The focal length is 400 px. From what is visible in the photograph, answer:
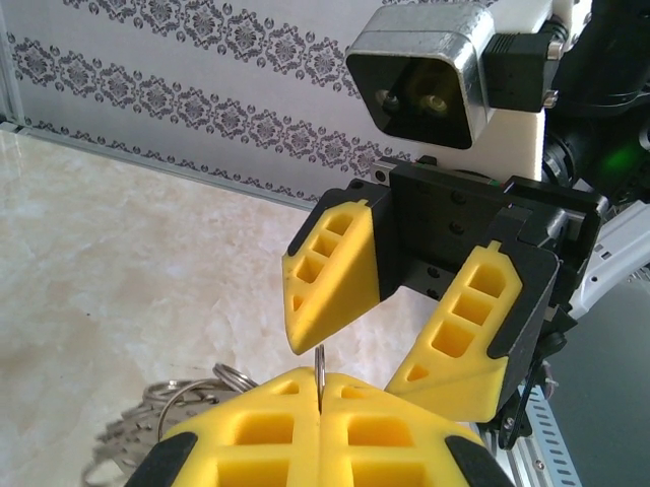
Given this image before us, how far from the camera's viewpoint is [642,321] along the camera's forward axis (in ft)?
2.391

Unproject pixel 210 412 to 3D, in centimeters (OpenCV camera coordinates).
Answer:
(-1.9, 3.0, 7.1)

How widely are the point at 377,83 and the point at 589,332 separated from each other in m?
0.705

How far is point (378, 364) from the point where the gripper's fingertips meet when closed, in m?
0.415

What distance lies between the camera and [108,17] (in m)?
0.562

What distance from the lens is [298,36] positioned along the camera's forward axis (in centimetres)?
56.9

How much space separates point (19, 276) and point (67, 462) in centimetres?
21.2

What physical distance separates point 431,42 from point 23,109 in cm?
77.0

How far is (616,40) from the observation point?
15.7 centimetres

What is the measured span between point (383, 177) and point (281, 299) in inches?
13.85

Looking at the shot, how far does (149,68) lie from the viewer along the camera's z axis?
1.991 feet

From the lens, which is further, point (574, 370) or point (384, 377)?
point (574, 370)

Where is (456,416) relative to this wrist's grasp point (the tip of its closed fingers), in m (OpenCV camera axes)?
(0.044, 0.020, 0.034)

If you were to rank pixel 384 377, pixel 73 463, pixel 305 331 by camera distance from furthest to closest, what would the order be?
1. pixel 384 377
2. pixel 73 463
3. pixel 305 331

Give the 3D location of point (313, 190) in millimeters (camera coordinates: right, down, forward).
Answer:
(-9, -105, 743)

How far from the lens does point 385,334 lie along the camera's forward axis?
52.5 centimetres

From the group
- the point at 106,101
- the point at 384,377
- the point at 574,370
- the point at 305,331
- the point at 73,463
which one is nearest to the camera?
the point at 305,331

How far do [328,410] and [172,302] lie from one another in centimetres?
42.9

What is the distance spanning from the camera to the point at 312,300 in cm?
15.3

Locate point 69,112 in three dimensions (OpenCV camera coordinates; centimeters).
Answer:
(-41.4, -22.4, 65.8)

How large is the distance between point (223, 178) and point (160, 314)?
1.144 ft

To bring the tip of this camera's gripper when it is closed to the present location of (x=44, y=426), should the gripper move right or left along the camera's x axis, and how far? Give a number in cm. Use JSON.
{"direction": "left", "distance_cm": 23.5}

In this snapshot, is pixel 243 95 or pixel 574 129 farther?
pixel 243 95

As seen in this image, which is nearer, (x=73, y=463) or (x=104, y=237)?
(x=73, y=463)

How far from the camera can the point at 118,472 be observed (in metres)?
0.332

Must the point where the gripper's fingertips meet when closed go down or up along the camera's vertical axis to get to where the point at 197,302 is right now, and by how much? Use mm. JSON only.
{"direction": "down", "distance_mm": 32}

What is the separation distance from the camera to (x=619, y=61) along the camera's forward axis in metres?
0.161
